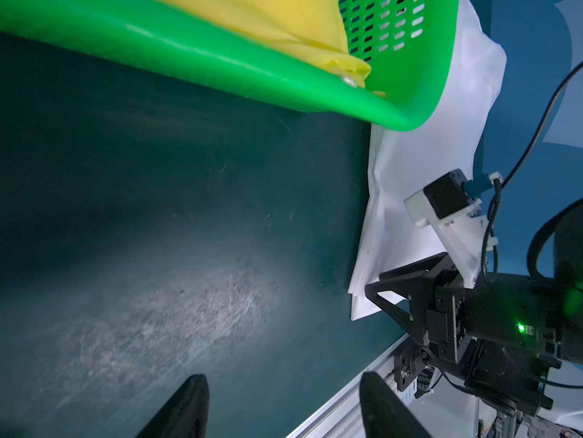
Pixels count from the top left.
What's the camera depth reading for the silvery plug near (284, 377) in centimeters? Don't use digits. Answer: can't see any silvery plug
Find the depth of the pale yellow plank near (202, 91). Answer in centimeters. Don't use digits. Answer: not visible
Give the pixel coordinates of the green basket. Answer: (242, 71)
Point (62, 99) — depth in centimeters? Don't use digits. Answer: thirteen centimetres
